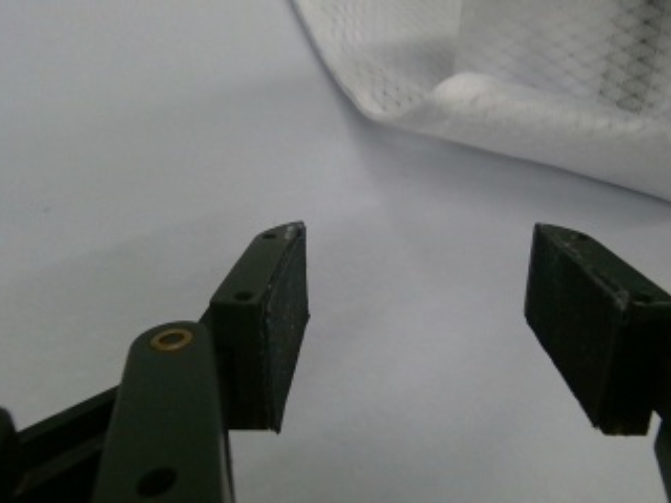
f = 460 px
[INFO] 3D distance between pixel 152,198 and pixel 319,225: 5.8 cm.
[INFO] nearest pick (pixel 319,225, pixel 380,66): Pixel 319,225.
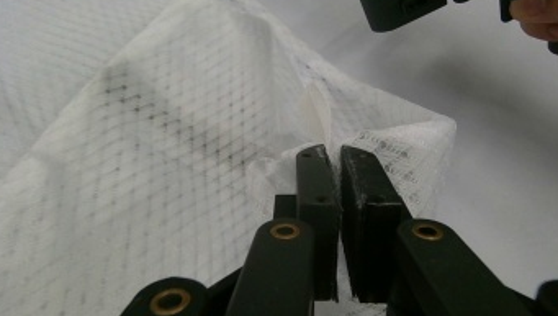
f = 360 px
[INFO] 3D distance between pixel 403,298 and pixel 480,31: 30.2 cm.
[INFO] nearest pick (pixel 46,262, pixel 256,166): Pixel 46,262.
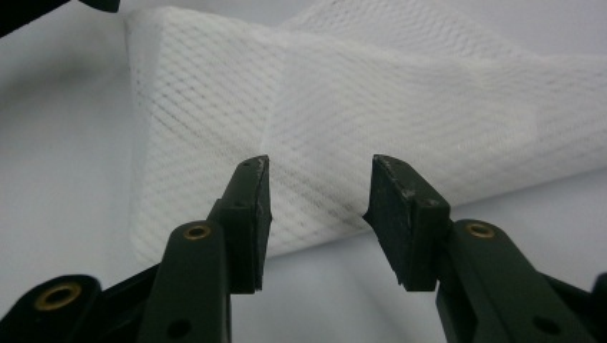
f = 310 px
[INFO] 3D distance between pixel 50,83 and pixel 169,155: 20.2 cm.
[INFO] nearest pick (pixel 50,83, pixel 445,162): Pixel 445,162.
